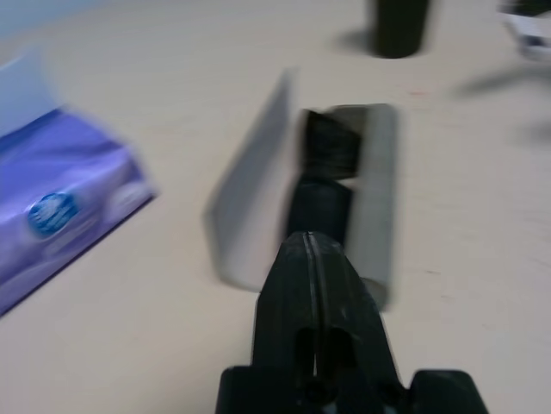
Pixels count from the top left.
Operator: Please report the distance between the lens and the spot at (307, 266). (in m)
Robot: 0.094 m.
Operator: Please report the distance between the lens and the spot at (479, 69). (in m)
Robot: 0.313 m.
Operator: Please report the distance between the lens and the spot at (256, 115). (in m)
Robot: 0.310 m.
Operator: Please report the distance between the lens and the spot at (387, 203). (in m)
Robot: 0.177 m.
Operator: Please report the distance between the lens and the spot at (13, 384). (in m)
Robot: 0.157 m.
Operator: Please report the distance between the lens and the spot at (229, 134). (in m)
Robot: 0.292 m.
